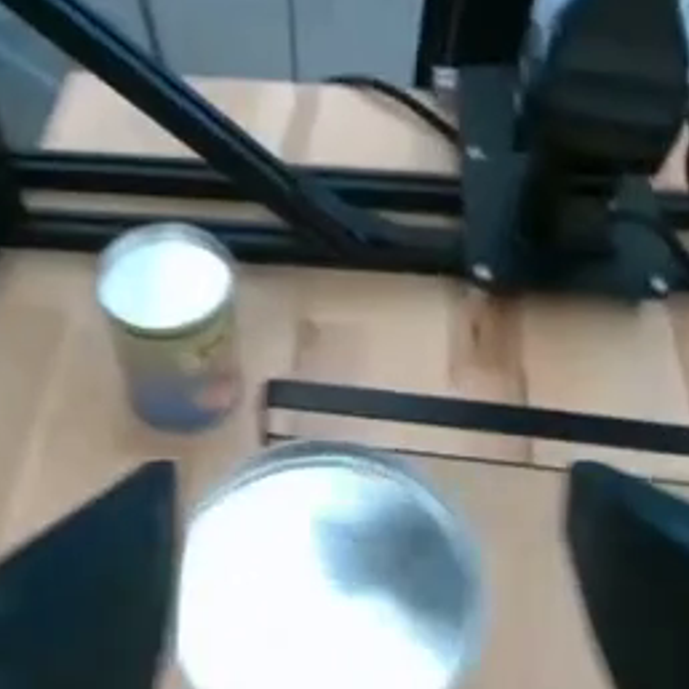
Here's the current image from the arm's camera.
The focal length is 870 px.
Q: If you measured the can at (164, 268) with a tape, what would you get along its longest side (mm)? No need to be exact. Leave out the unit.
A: 112
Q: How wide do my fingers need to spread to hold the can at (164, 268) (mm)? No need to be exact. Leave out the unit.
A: 60
